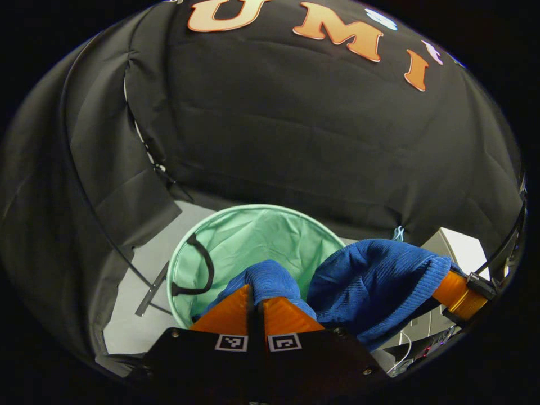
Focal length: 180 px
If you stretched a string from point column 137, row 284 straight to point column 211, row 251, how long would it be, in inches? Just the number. 23.0
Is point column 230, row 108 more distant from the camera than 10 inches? Yes.
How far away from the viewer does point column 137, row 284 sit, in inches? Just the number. 22.7
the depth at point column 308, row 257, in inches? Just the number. 17.8
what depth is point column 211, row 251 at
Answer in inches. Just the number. 15.7
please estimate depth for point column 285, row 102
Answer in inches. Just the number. 22.7
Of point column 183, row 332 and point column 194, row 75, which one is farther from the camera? point column 194, row 75
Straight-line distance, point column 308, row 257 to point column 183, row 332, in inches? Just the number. 16.9
